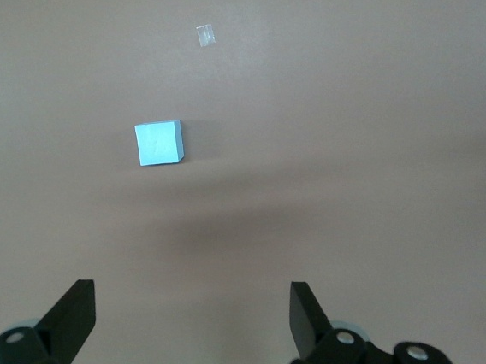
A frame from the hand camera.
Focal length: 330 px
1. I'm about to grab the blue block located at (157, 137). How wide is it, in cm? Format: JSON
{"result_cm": 6.7}
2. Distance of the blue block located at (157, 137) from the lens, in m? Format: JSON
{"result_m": 0.498}
